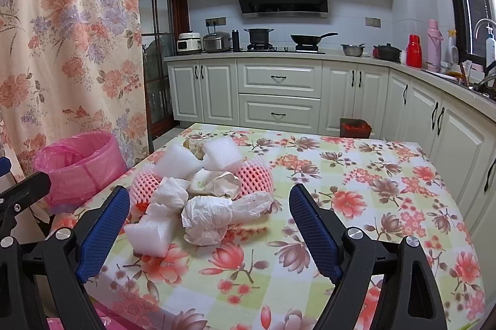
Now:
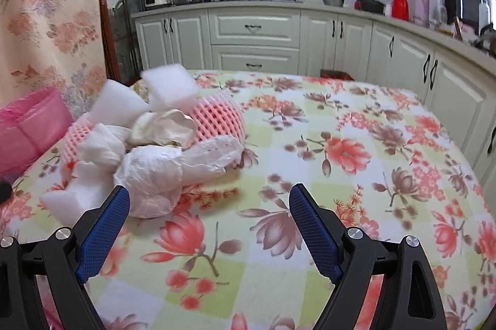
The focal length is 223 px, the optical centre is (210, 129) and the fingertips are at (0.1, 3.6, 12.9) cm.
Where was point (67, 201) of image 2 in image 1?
[149, 234]
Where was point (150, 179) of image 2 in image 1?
[211, 219]
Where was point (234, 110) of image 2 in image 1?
[266, 171]
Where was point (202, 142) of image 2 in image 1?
[245, 195]
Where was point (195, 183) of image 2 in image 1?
[237, 223]
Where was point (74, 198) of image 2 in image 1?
[157, 232]
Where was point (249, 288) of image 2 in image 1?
[273, 291]
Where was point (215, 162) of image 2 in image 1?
[254, 209]
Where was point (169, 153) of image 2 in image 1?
[224, 203]
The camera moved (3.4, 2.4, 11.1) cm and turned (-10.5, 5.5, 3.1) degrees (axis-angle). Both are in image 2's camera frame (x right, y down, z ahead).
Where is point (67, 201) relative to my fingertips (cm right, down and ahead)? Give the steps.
Same point in image 1: (149, 234)
Lens distortion: too large to triangulate
Estimated depth ≈ 17.6 cm
Right of the camera ≈ -13.9 cm
Down from the camera ≈ 7.0 cm
From the fingertips = (right, down, depth) - fingertips = (-13.9, 7.0, 17.6) - (0.1, 3.6, 12.9) = (-14.0, 3.4, 4.7) cm
Between the fingers? no
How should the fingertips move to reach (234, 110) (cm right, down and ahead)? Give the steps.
Same point in image 1: (266, 171)
Lens distortion: too large to triangulate
Estimated depth ≈ 28.9 cm
Right of the camera ≈ 3.2 cm
Down from the camera ≈ -2.6 cm
From the fingertips = (right, down, depth) - fingertips = (3.2, -2.6, 28.9) - (0.1, 3.6, 12.9) = (3.1, -6.2, 16.0) cm
Between the fingers? no
